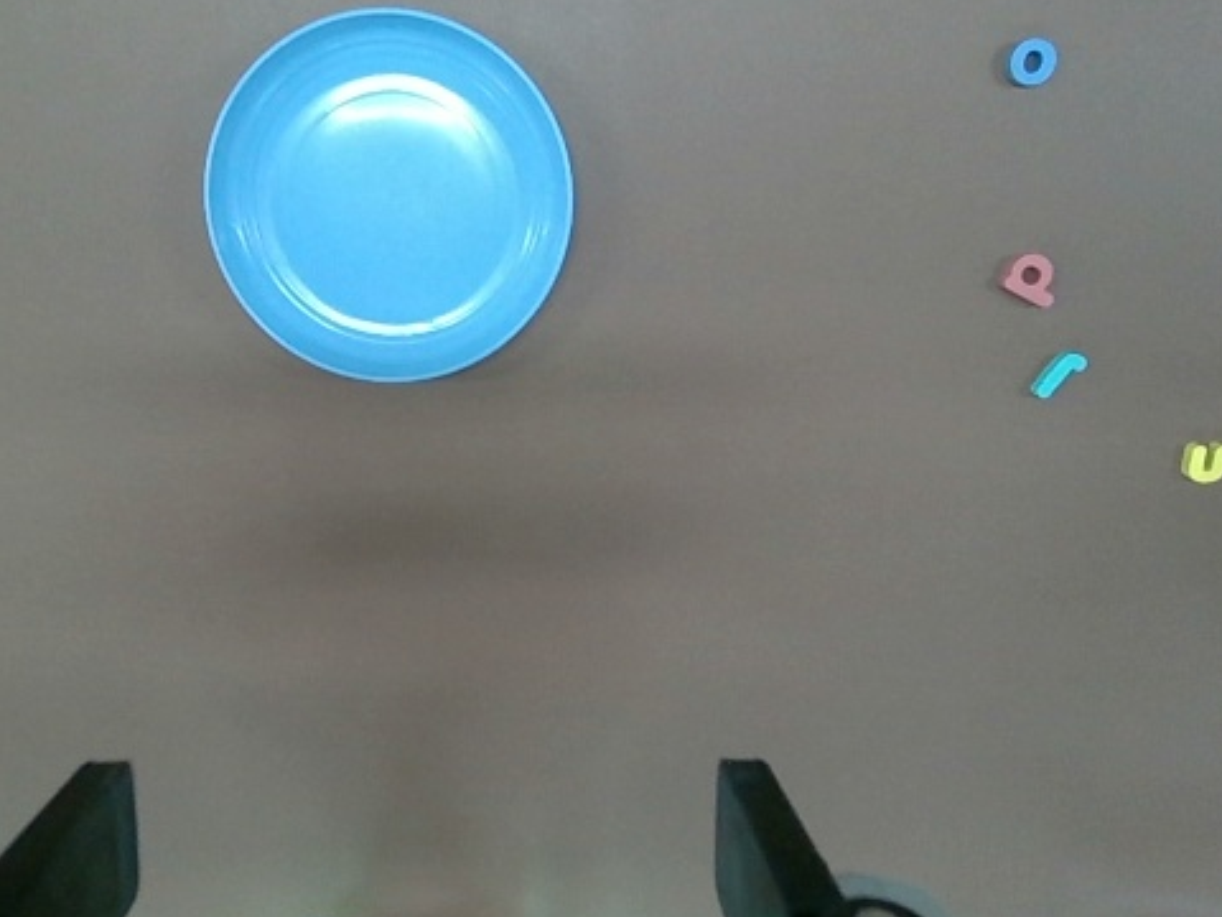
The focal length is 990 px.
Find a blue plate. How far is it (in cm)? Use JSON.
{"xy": [385, 194], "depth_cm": 54.4}
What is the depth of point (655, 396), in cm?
58.2
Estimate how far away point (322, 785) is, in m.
0.645
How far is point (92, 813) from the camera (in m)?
0.134
